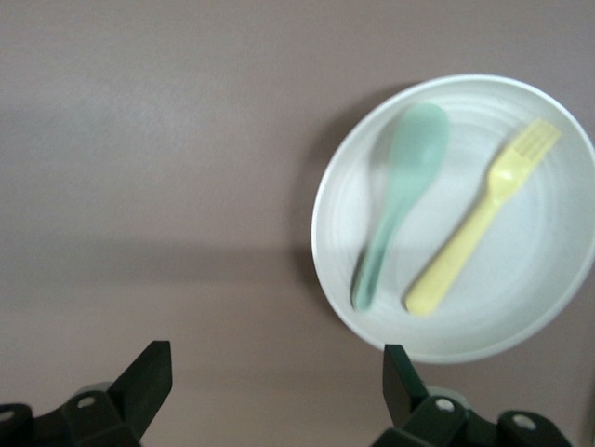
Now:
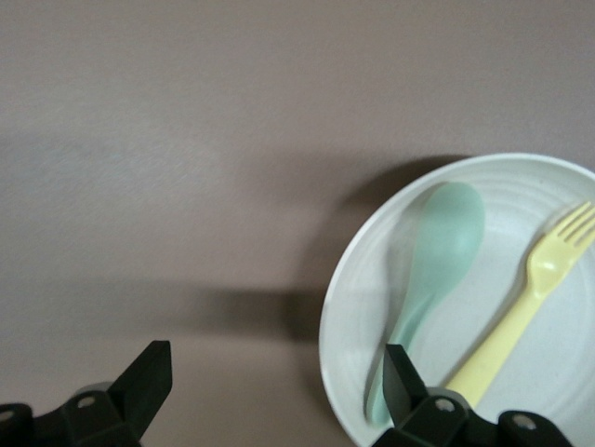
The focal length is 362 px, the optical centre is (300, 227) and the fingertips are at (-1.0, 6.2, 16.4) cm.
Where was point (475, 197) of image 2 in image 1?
[441, 116]
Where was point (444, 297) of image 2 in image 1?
[416, 203]
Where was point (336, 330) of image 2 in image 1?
[326, 232]
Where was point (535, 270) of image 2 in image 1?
[494, 180]
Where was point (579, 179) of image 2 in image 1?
[532, 98]
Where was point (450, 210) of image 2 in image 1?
[418, 128]
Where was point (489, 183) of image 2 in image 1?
[455, 105]
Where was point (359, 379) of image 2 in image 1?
[346, 274]
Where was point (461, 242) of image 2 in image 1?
[427, 154]
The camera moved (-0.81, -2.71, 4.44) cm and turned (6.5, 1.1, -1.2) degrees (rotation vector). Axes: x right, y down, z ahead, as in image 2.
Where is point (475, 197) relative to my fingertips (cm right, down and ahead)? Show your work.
Same point in image 1: (441, 116)
Lens distortion: small
Corrected for the turn = (441, 116) rotated by (-6.5, -1.1, 1.2) degrees = (431, 163)
Parallax in x = 431 - 475 = -44 px
Pixels from centre = 431 - 300 = 131 px
Depth = (focal length * move right - pixels from centre * move ahead) / parallax = (362 * (-0.81) - 131 * 4.44) / (-44) = (-293.22 - 581.64) / (-44) = -874.86 / (-44) = 19.9 cm
Right of the camera = (x - centre x) * depth / focal length = (475 - 300) * 19.9 / 362 = 9.6 cm
Down from the camera = (y - centre y) * depth / focal length = (197 - 227) * 19.9 / 362 = -1.6 cm
From the fingertips = (right, down, depth) - fingertips = (9.6, -1.6, 19.9) - (-1.0, 6.2, 16.4) = (10.6, -7.8, 3.5) cm
If I closed now, would that point be between the fingertips? no
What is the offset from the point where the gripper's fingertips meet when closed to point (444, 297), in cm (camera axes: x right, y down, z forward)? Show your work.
Same point in image 1: (416, 203)
Lens distortion: small
Corrected for the turn = (416, 203) rotated by (-6.5, -1.1, 1.2) degrees = (408, 246)
Parallax in y = 246 - 297 = -51 px
Pixels from centre = 246 - 227 = 19 px
Depth = (focal length * move down - pixels from centre * move ahead) / parallax = (362 * (-2.71) - 19 * 4.44) / (-51) = (-981.02 - 84.36) / (-51) = -1065.38 / (-51) = 20.9 cm
Right of the camera = (x - centre x) * depth / focal length = (444 - 300) * 20.9 / 362 = 8.3 cm
Down from the camera = (y - centre y) * depth / focal length = (297 - 227) * 20.9 / 362 = 4.0 cm
From the fingertips = (right, down, depth) - fingertips = (8.3, 4.0, 20.9) - (-1.0, 6.2, 16.4) = (9.3, -2.2, 4.5) cm
If I closed now, would that point be between the fingertips? no
